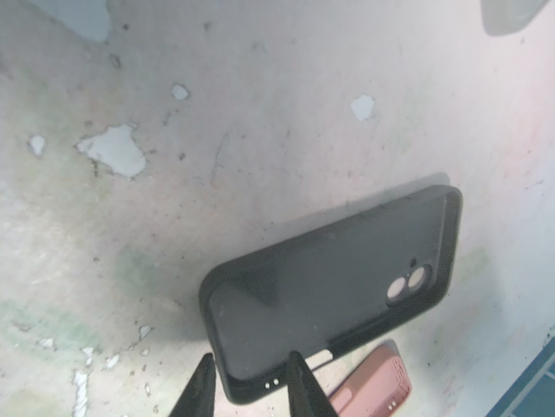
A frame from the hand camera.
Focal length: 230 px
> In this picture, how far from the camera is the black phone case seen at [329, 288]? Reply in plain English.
The black phone case seen at [329, 288] sits about 12.6 centimeters away.
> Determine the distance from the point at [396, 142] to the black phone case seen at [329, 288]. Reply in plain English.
roughly 7.6 centimeters
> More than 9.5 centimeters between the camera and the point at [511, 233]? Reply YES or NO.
YES
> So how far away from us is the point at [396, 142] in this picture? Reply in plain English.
It's 12.5 centimeters away.
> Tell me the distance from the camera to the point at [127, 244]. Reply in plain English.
Looks like 7.6 centimeters.
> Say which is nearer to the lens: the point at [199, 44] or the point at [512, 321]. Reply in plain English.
It's the point at [199, 44].
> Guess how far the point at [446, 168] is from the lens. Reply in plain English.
It's roughly 15.1 centimeters from the lens.
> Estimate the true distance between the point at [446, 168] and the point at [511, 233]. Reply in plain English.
That's roughly 12.5 centimeters.
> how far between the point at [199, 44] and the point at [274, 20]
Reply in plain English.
I'd say 2.7 centimeters.
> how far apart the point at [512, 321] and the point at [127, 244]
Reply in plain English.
That's roughly 40.9 centimeters.
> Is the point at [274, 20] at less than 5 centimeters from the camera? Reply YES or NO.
NO
